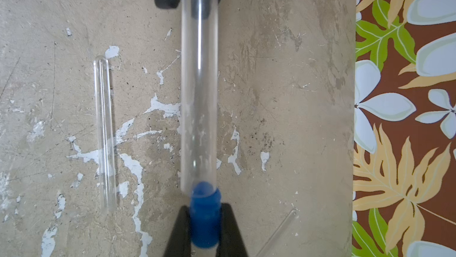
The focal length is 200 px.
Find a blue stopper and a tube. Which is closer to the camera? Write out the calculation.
Blue stopper: pixel (205, 201), depth: about 8.3 cm
Tube: pixel (99, 64), depth: about 21.3 cm
Compare the depths: 8.3 < 21.3
Closer to the camera: blue stopper
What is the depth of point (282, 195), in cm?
35.8
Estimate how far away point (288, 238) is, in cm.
36.3
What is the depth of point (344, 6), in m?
0.502
